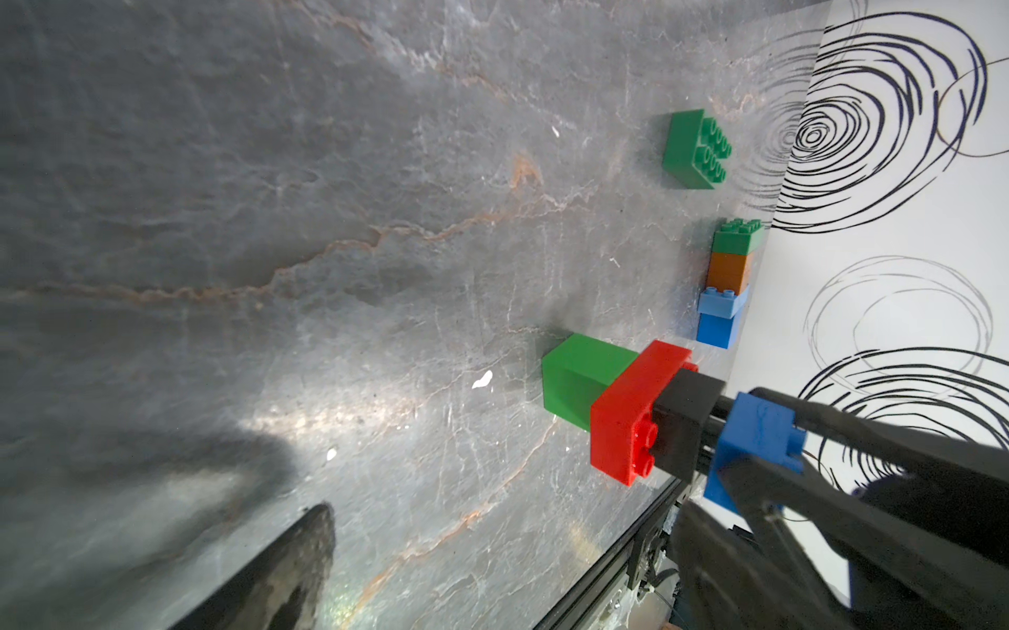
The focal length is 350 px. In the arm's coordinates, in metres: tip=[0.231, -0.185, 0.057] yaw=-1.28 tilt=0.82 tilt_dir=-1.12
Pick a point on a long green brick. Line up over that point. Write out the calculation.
Long green brick: at (741, 234)
Spot straight below the gripper: (400, 434)
Offset right in the picture: about 0.362 m
Offset up in the picture: about 0.033 m
Picture right, in the arm's axes = (cos(yaw), sin(yaw)) = (cos(-1.28), sin(-1.28)) = (0.287, -0.958)
Picture up, in the arm's axes = (-sin(yaw), cos(yaw)) = (0.958, 0.287)
Move = offset right * picture right + offset up * picture up = 0.362 * (0.287, -0.958) + 0.033 * (0.958, 0.287) = (0.136, -0.337) m
Target = tip + move = (0.231, -0.185) + (0.136, -0.337) = (0.367, -0.522) m
Distance to move = sqrt(0.136^2 + (-0.337)^2) = 0.363 m
Lined up before the move (within 0.02 m)? 0.363 >= 0.02, so no
